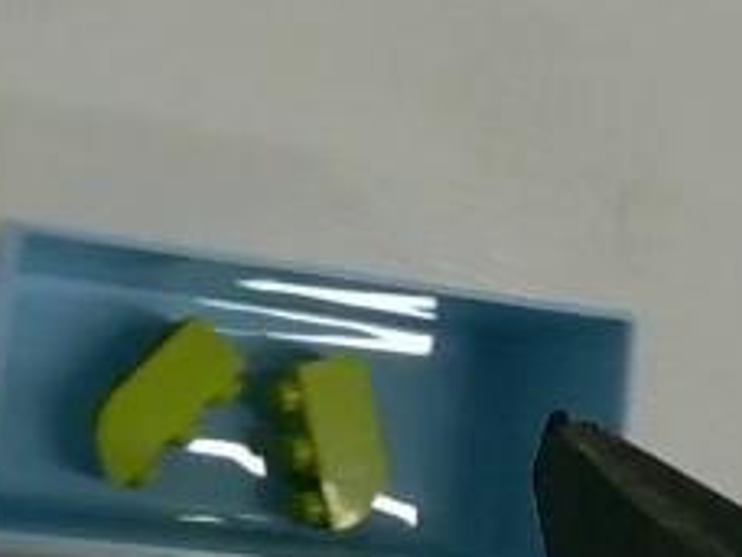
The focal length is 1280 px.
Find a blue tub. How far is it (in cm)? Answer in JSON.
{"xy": [470, 372], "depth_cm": 39.5}
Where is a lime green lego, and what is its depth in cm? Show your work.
Location: (154, 412)
Opposite edges: (102, 465), (224, 343)
Span in pixels = sqrt((224 - 102)^2 + (465 - 343)^2) = 173 px
Real span ≈ 4.6 cm
Depth = focal length * real span / span in pixels = 1280 * 4.6 / 173 = 34.0 cm
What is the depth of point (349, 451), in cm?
35.0
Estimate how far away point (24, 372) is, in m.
0.361
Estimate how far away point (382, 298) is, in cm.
36.4
